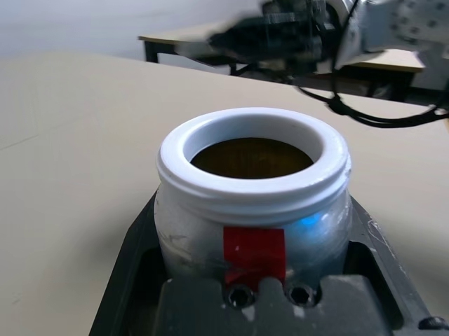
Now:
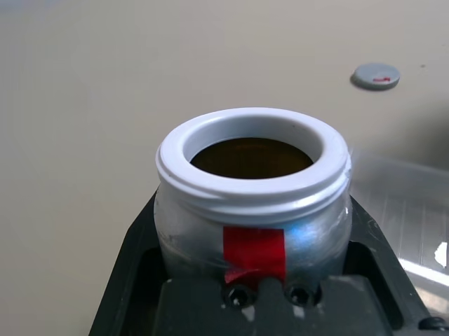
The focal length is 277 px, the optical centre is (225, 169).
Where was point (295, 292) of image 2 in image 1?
on the gripper
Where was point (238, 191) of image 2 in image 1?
moved
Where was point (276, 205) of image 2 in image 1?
moved
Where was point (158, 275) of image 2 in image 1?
on the gripper
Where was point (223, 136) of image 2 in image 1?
moved
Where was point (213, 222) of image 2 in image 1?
on the gripper
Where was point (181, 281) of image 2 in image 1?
on the gripper
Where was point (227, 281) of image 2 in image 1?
on the gripper
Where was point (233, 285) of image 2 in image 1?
on the gripper
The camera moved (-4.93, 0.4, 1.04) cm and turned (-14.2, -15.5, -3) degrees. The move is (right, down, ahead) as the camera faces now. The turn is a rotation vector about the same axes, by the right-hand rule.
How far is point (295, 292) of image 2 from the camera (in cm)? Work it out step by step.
Same point in image 1: it moves with the camera, so can't triangulate
Depth by eye: about 6.2 cm
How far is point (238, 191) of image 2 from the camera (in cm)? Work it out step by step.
Same point in image 1: it moved, so can't triangulate
Depth by eye: about 6.4 cm
